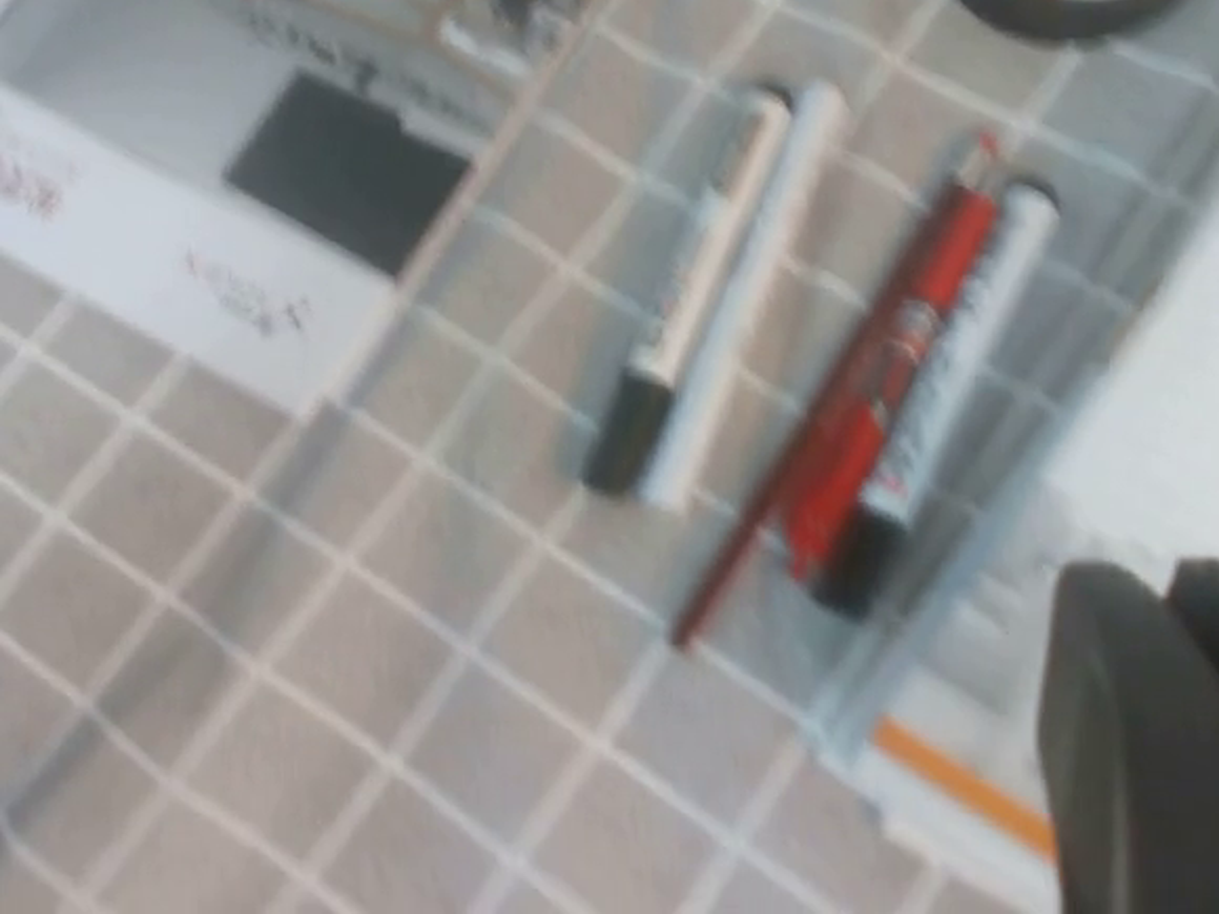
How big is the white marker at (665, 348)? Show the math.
True size ~ 13.8 cm
Edges: (604, 493), (774, 93)
Apparent size = sqrt((774 - 604)**2 + (493 - 93)**2) = 435 px
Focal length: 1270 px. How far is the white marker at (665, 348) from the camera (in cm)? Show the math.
Depth = focal length * true size / apparent size = 1270 * 13.8 / 435 = 40.3 cm
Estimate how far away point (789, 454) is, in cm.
37.2
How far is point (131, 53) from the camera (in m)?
0.452
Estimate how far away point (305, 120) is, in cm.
43.3
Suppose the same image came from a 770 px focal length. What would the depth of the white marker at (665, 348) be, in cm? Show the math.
Depth = focal length * true size / apparent size = 770 * 13.8 / 435 = 24.4 cm
